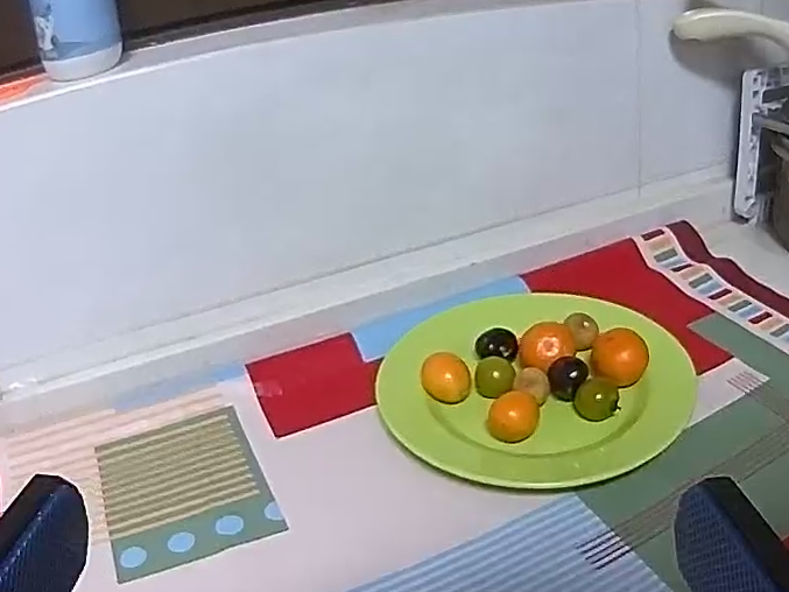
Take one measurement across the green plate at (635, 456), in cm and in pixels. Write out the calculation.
True size: about 21.1 cm
Opposite edges: (375, 386), (697, 397)
Apparent size = sqrt((697 - 375)^2 + (397 - 386)^2) = 322 px
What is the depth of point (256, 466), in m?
0.439
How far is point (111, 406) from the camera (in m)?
0.483
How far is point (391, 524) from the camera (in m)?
0.385
